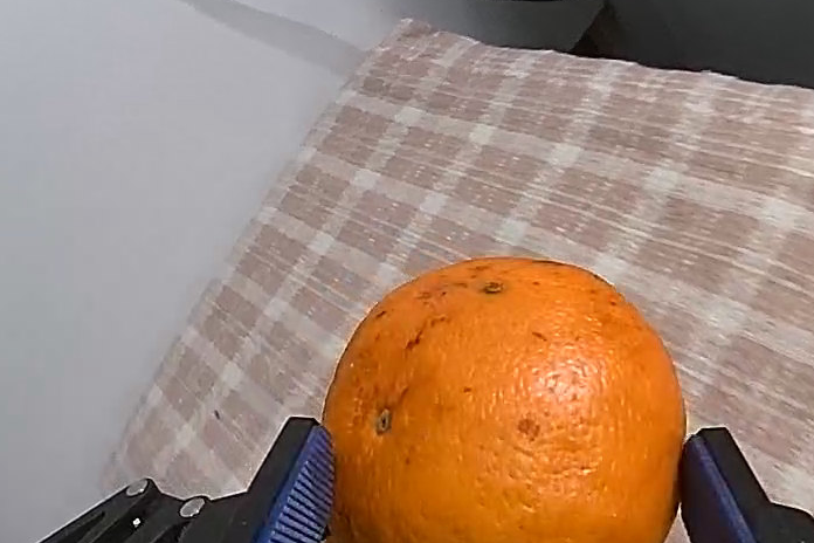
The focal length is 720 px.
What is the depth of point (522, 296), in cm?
12.0
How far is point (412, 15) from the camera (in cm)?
41.6
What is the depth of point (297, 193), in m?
0.366
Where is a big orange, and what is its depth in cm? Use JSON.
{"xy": [504, 405], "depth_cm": 10.6}
